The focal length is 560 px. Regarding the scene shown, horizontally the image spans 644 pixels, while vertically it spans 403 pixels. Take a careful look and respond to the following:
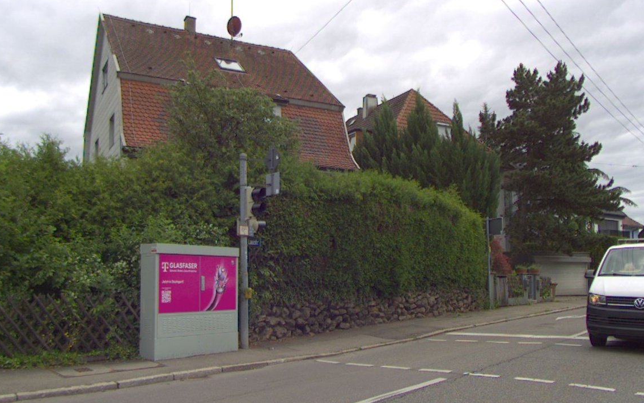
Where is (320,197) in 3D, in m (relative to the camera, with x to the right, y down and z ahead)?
(-0.06, -0.08, 12.93)

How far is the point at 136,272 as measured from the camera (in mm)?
9828

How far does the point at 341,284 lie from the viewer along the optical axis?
1413cm

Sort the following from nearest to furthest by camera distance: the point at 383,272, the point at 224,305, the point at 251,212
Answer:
the point at 224,305, the point at 251,212, the point at 383,272

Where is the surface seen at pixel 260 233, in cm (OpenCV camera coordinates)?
(-134, 65, 1202)

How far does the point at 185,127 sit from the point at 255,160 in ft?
7.69

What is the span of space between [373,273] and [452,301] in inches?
213

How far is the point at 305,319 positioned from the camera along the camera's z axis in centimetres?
1318

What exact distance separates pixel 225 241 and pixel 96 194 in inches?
107

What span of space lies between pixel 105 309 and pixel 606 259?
10188mm

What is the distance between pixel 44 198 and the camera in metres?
10.9

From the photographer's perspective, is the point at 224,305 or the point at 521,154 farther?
the point at 521,154

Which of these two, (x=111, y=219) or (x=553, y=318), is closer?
(x=111, y=219)

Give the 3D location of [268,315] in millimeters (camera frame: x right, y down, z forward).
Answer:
(-1184, 2393, 12006)

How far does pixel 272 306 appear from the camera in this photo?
12218mm

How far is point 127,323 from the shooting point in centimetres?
934

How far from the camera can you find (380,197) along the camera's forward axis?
48.1ft

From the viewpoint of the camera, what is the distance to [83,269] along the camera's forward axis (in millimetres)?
9525

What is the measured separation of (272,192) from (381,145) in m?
15.4

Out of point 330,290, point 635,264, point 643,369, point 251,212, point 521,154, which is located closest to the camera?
point 643,369

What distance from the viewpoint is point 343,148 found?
24084 mm

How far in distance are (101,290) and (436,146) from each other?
17.5 m

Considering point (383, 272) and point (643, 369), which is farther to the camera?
point (383, 272)
